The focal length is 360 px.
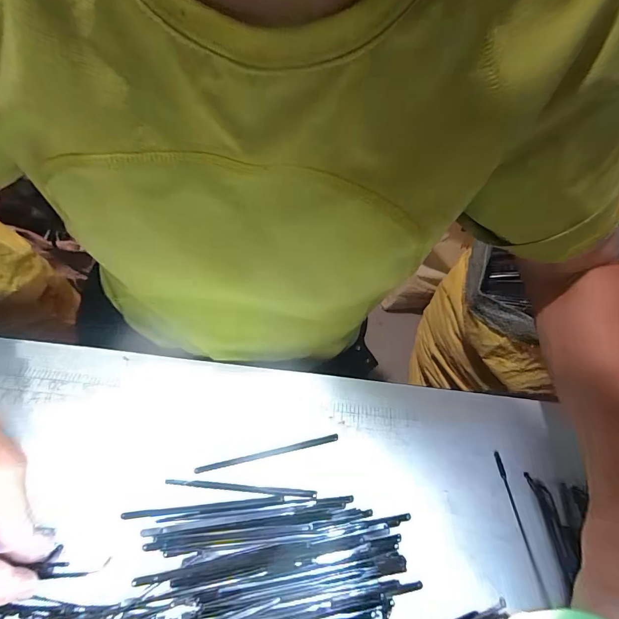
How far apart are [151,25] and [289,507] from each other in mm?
261

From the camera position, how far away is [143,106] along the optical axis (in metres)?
0.158

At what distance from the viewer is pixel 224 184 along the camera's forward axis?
188 millimetres

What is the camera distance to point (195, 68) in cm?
14.8

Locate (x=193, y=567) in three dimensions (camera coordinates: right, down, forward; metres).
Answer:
(-0.066, 0.149, 0.221)

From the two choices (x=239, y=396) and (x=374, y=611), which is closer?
(x=374, y=611)

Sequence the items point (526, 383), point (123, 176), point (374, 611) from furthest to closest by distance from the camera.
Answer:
point (526, 383) → point (374, 611) → point (123, 176)

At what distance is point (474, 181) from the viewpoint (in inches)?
6.91

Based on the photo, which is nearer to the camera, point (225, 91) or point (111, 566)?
point (225, 91)

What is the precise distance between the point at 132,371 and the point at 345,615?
0.716 feet

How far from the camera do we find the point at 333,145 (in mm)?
175

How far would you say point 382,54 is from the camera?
15.0 cm

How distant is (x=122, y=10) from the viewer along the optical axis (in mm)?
135

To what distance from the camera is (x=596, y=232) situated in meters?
0.222

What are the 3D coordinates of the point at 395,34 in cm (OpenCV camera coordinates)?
(3.7, -11.8, 14.6)

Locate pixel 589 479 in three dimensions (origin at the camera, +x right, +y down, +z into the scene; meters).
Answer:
(0.148, 0.089, 0.184)

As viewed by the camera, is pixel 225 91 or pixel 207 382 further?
pixel 207 382

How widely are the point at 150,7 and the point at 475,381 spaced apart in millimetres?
693

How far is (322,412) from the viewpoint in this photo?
280 millimetres

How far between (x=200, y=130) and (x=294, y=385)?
0.643ft

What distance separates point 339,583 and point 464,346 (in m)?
0.527

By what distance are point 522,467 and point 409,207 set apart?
0.689 feet

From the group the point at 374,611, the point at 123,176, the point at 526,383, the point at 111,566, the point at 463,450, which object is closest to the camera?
the point at 123,176
